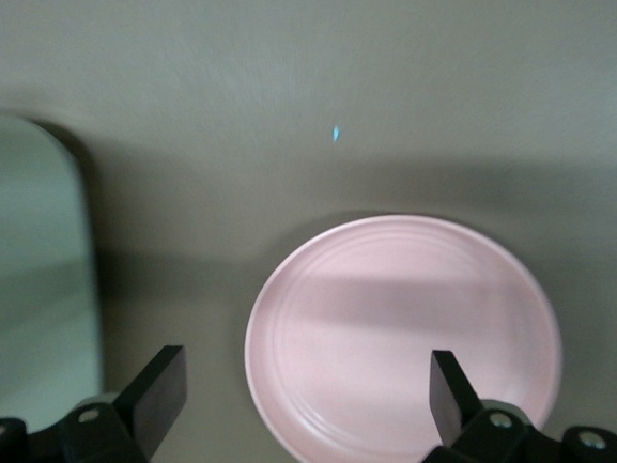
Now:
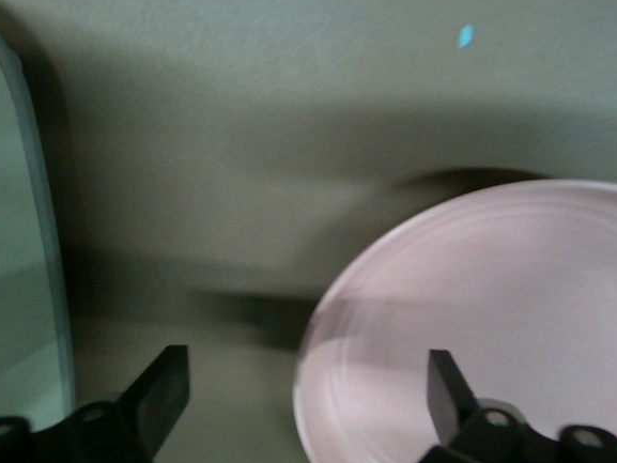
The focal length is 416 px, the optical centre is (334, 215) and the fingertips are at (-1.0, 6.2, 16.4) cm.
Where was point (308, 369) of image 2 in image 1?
[254, 331]
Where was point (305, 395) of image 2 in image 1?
[252, 350]
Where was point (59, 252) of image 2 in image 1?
[93, 255]
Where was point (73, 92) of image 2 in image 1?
[108, 173]
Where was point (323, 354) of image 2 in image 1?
[265, 322]
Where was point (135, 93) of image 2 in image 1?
[146, 173]
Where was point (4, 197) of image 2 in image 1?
[57, 227]
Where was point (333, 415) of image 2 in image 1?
[273, 365]
